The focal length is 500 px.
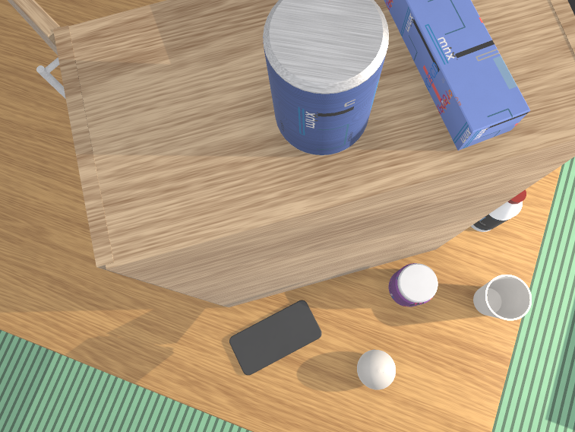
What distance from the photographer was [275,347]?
2.956 ft

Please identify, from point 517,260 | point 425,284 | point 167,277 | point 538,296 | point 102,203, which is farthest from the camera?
point 538,296

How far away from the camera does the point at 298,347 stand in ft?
2.951

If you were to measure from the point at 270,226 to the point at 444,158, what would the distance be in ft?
0.472

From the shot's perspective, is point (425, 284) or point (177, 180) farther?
point (425, 284)

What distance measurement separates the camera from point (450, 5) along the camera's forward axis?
14.58 inches

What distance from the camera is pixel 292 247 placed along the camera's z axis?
19.66 inches

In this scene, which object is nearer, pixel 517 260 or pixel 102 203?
pixel 102 203

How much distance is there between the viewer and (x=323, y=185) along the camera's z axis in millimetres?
382

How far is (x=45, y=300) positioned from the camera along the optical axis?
0.949 meters

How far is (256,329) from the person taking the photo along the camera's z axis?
91.0cm

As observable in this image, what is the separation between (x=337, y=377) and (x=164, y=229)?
61.3 centimetres

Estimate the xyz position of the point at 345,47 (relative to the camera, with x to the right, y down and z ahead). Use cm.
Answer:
(3.3, -9.7, 28.5)

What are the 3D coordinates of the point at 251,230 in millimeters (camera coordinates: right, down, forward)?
(-27, 11, 382)

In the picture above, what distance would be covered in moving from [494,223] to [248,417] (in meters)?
0.556

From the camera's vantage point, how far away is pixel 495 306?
35.59 inches

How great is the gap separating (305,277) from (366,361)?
0.190 m
